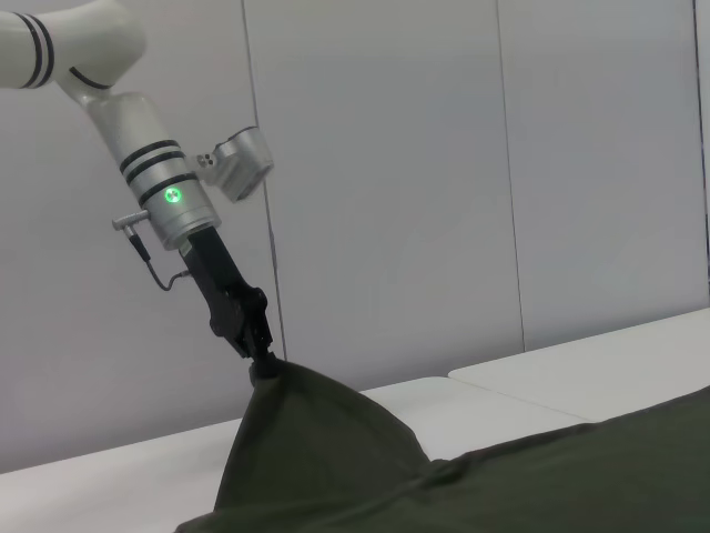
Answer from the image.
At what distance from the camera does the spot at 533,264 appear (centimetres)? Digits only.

106.3

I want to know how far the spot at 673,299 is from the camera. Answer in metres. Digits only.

1.177

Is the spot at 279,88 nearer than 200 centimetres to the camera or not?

yep

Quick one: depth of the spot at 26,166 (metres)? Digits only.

0.775

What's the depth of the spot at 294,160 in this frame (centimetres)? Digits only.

90.1

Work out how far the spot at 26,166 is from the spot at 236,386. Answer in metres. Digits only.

0.365

